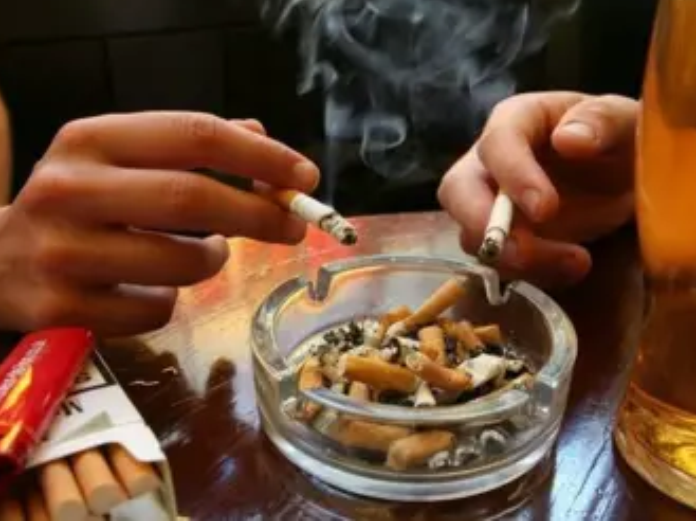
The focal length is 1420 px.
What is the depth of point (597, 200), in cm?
66.1
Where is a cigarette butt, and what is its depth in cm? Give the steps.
Location: (369, 435)
Opposite edges: (331, 433), (409, 435)
Span in pixels = sqrt((409 - 331)^2 + (435 - 433)^2) = 78 px
Actual span ≈ 2.5 cm
Depth = focal length * actual span / span in pixels = 1420 * 2.5 / 78 = 45.5 cm
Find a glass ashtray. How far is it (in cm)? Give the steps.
Location: (468, 424)
Opposite edges: (257, 361), (565, 394)
Span in pixels = sqrt((565 - 257)^2 + (394 - 361)^2) = 310 px
Actual span ≈ 10.3 cm
Depth = focal length * actual span / span in pixels = 1420 * 10.3 / 310 = 47.2 cm
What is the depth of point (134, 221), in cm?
53.8
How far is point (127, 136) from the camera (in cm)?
54.8
